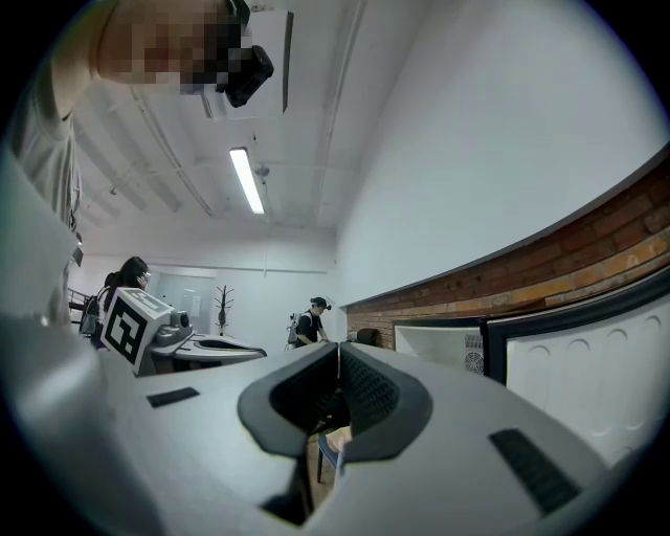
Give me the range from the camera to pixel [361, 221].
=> 1.82 meters
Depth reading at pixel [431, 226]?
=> 0.73 meters
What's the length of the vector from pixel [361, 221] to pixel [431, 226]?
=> 1.15 meters
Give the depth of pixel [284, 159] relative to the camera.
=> 1.91 meters
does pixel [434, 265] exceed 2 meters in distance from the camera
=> no
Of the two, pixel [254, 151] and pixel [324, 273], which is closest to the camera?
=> pixel [254, 151]
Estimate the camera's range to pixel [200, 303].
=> 2.58 meters
